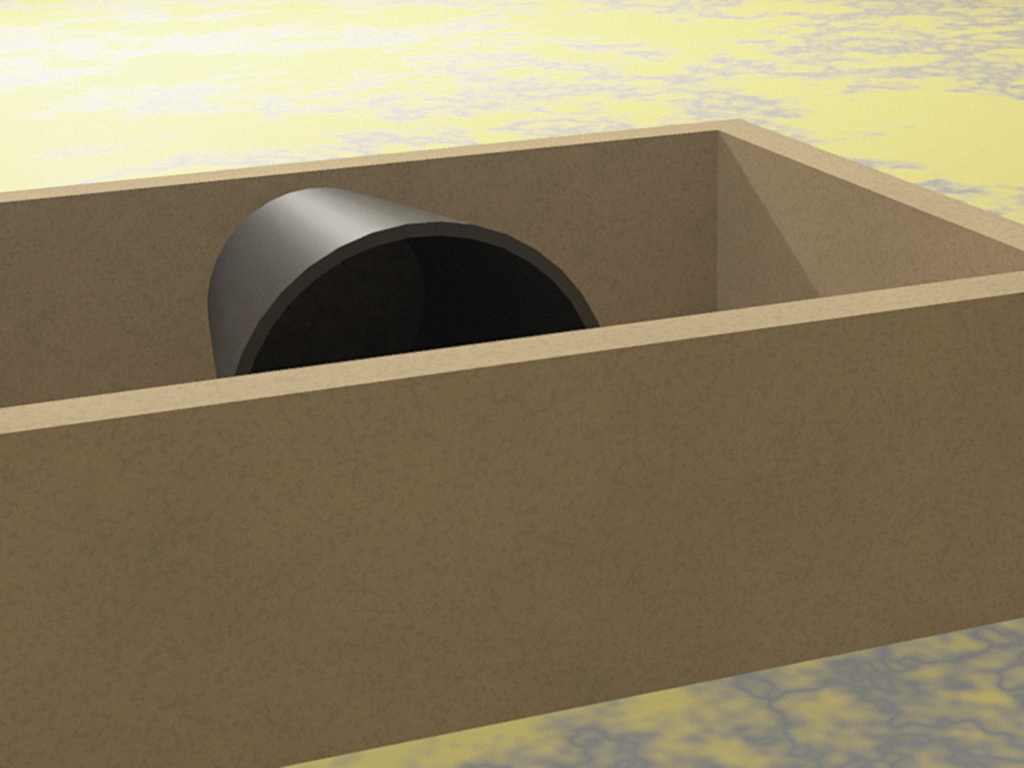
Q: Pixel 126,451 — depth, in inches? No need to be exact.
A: 12 in.
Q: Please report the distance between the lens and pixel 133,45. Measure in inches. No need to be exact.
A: Pixel 133,45 sits about 51 in away.
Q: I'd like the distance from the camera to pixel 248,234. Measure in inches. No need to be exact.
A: The camera is 17 in from pixel 248,234.
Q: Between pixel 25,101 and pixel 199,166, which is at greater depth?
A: I think pixel 25,101.
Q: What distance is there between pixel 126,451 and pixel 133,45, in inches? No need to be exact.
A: Best guess: 41 in.
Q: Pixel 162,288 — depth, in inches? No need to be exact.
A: I'd say 19 in.
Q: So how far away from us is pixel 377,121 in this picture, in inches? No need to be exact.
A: Close to 38 in.
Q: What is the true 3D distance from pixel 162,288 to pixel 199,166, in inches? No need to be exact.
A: Roughly 16 in.
